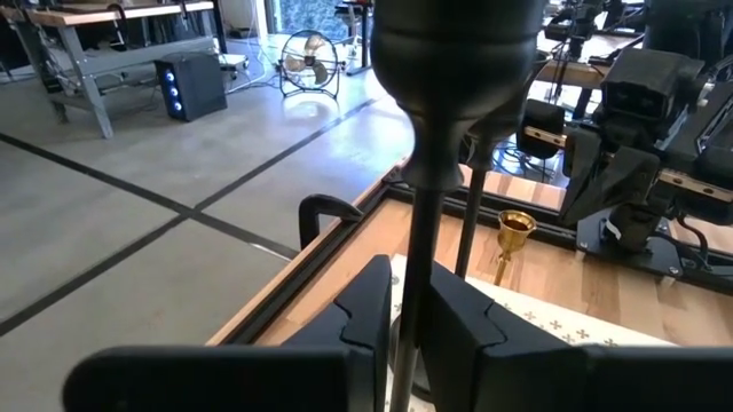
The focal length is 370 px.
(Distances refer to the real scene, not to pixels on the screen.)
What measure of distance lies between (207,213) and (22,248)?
0.91m

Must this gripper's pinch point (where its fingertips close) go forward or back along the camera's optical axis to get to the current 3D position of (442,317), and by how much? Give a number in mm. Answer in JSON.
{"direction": "back", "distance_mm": 34}

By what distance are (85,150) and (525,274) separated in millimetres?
3477

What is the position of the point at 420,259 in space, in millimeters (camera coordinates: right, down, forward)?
(12, 11, 87)

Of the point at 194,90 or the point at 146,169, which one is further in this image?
the point at 194,90

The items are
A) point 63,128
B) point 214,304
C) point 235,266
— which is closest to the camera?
point 214,304

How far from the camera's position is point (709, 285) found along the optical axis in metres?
0.51

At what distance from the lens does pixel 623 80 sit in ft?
1.03

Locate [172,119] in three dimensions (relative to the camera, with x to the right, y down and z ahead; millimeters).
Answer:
(-1898, -882, 3560)

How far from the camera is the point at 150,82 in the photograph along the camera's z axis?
14.143 ft

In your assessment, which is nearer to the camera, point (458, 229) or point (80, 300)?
point (458, 229)

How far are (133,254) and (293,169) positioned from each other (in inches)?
45.73

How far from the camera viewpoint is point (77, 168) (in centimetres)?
265.9

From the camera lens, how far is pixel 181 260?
1843 millimetres

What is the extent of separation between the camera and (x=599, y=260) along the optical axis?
56.3 centimetres

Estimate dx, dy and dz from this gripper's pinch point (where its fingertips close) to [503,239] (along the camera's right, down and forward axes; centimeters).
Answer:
(11.9, 0.9, 24.6)

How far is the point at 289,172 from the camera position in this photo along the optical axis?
8.672 feet

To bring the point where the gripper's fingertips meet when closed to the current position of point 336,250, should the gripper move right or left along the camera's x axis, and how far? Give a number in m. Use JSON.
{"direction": "left", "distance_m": 0.060}

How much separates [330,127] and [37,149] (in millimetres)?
2359

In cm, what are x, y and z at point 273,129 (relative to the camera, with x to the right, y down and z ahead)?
(-86.2, -72.9, 333.7)

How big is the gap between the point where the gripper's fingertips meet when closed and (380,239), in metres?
0.49

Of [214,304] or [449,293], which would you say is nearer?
[449,293]

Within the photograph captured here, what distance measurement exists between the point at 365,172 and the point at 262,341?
2268 millimetres

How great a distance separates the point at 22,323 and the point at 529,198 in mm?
1960

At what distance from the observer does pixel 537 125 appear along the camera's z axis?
344 mm

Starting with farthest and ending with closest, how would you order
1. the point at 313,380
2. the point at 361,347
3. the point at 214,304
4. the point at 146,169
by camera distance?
the point at 146,169 > the point at 214,304 > the point at 361,347 > the point at 313,380

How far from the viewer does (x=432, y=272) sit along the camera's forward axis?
0.09 meters
